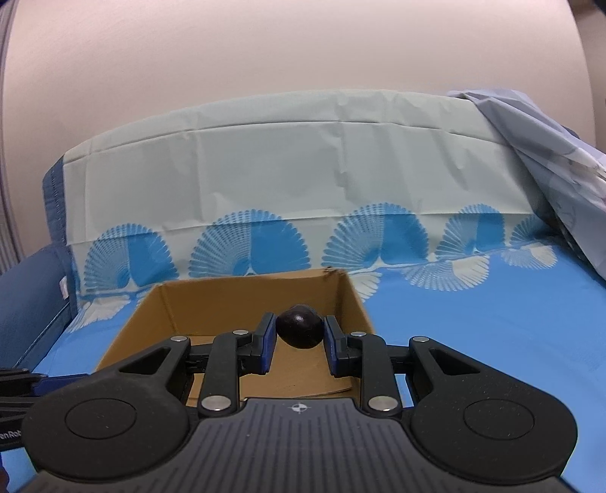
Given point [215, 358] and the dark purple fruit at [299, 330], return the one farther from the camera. dark purple fruit at [299, 330]
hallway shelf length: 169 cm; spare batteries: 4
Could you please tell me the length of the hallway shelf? 169 cm
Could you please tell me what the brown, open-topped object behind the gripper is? A cardboard box
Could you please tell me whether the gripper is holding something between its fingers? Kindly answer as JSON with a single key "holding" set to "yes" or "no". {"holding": "yes"}
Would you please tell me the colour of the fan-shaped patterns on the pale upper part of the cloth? The fan-shaped patterns there are blue.
